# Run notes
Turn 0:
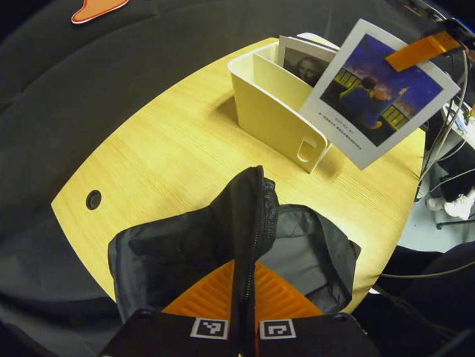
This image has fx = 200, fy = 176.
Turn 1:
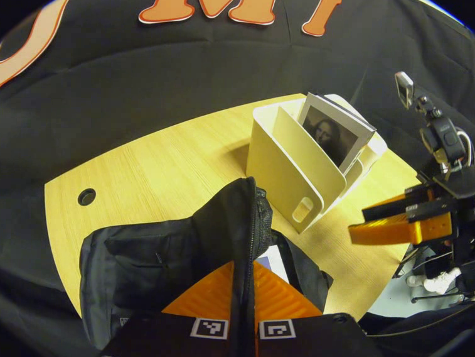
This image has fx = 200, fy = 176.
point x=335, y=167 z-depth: 36 cm.
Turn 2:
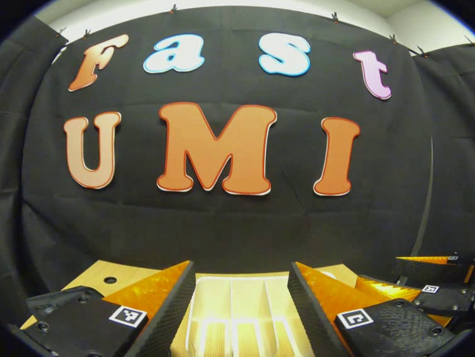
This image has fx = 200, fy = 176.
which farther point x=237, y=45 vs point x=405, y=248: Point x=405, y=248.
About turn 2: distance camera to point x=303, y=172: 61 cm.
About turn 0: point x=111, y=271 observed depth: 27 cm.
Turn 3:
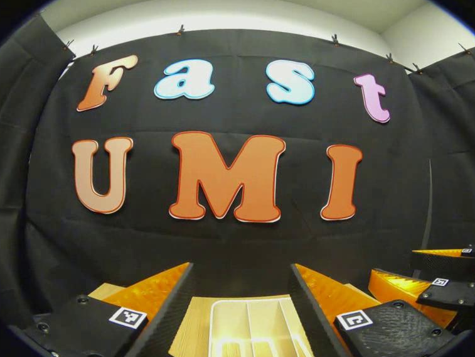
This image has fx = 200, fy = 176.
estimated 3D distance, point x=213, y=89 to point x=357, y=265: 92 cm.
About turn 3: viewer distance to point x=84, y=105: 58 cm.
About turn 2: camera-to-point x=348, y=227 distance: 65 cm.
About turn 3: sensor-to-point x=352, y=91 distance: 67 cm.
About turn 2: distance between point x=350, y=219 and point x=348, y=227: 4 cm.
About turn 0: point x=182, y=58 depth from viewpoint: 49 cm.
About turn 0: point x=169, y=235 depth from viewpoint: 33 cm.
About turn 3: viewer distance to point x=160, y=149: 59 cm.
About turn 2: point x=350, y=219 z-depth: 64 cm.
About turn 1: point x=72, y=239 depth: 33 cm.
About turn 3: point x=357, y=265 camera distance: 63 cm.
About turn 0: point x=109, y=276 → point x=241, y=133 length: 49 cm.
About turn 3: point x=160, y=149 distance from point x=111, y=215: 31 cm.
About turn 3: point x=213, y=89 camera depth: 62 cm.
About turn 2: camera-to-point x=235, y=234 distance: 62 cm.
